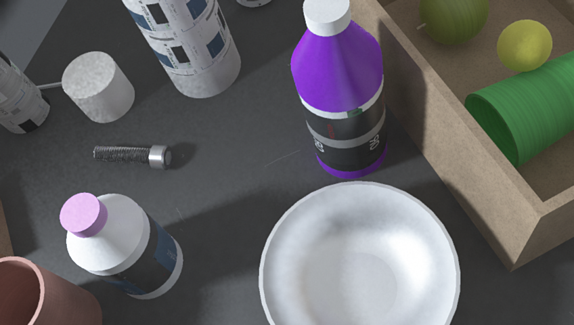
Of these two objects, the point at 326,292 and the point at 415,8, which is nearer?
the point at 326,292

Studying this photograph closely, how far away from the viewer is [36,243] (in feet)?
1.802

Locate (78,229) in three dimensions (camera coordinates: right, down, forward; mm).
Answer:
(-146, 47, 399)

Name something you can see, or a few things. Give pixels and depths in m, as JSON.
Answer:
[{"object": "bottle", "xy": [341, 89], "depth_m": 0.399}, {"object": "ball", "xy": [524, 45], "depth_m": 0.443}, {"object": "bowl", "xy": [359, 261], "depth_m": 0.479}, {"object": "cylinder", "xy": [98, 87], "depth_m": 0.561}]

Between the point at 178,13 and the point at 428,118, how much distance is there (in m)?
0.226

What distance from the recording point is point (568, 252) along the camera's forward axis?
45.6cm

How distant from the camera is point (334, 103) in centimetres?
40.9

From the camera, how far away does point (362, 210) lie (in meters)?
0.481

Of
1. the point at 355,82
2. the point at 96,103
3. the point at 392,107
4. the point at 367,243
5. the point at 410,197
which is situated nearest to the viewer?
the point at 355,82

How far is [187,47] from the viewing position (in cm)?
52.0

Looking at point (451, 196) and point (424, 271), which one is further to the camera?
point (451, 196)

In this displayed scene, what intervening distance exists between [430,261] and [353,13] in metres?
0.222

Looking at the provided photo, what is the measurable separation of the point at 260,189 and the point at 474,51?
24.6 cm

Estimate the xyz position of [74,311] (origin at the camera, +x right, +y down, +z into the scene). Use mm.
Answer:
(-171, 119, 458)

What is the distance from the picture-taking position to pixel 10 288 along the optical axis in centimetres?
47.3

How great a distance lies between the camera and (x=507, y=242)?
42.8 cm

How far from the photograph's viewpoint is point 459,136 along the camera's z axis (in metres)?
0.411

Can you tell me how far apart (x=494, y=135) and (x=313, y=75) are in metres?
0.199
